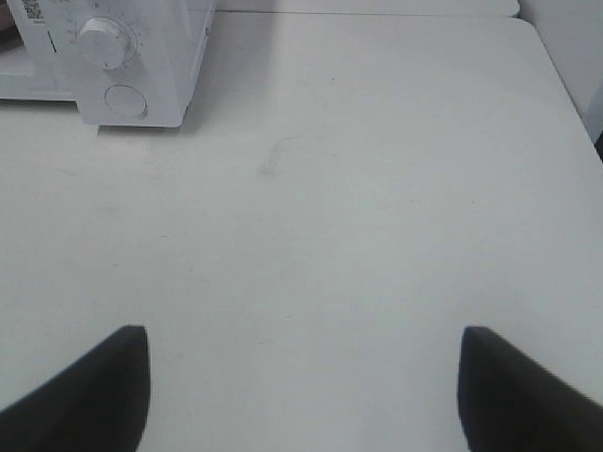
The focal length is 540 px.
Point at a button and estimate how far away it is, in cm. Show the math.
Location: (125, 100)
Edges: (105, 101), (145, 101)
Size in pixels = 145 - 105 = 40 px
True size ~ 3.6 cm
Distance = focal length * true size / size in pixels = 540 * 3.6 / 40 = 48.6 cm
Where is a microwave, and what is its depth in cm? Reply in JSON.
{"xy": [117, 49], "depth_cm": 43.3}
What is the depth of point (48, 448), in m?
0.073
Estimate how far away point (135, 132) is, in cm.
53.2
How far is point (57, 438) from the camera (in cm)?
7.6
